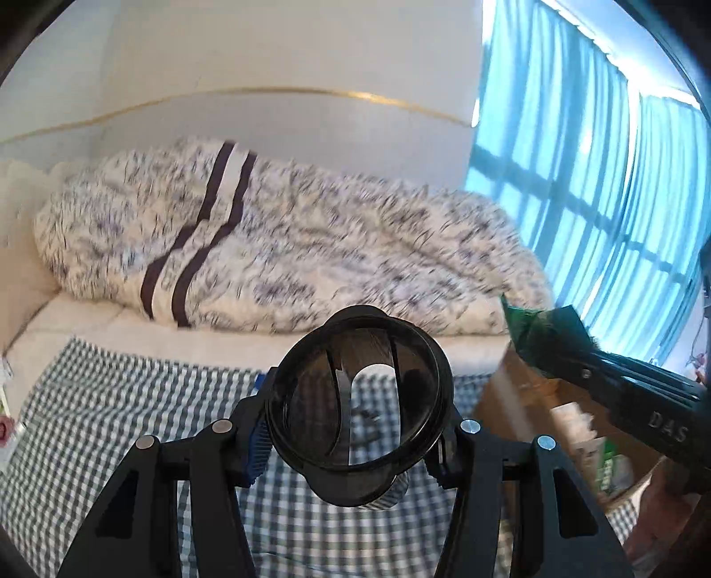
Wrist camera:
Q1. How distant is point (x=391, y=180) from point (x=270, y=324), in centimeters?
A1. Best guess: 62.7 cm.

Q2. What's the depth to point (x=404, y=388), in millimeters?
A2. The depth is 93 mm.

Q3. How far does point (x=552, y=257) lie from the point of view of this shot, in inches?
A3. 59.5 in, roughly.

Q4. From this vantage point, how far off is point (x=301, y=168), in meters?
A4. 0.883 m, roughly.

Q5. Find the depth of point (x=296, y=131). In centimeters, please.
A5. It's about 99.1 cm away.

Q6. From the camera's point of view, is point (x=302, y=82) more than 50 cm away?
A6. Yes

